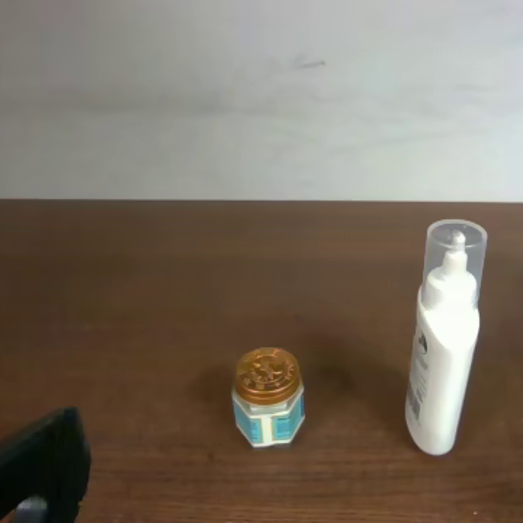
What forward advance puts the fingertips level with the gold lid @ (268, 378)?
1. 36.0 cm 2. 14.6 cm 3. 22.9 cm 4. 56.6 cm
2.
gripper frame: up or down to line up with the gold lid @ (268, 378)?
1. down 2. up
1.
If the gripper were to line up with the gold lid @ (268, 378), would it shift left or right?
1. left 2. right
1.
